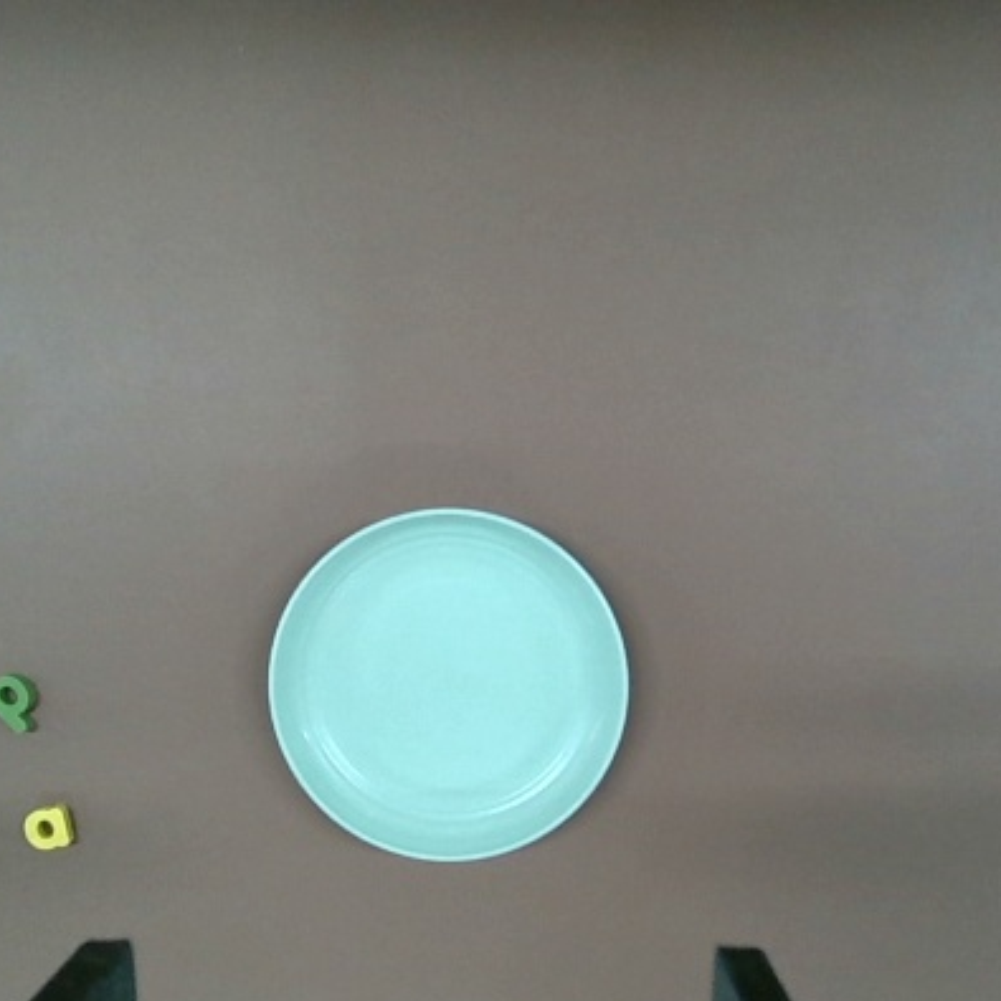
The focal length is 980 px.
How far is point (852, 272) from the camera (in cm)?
53.1
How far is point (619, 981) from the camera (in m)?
0.59
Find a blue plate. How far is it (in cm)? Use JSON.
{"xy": [449, 657], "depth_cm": 56.1}
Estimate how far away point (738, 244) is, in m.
0.53
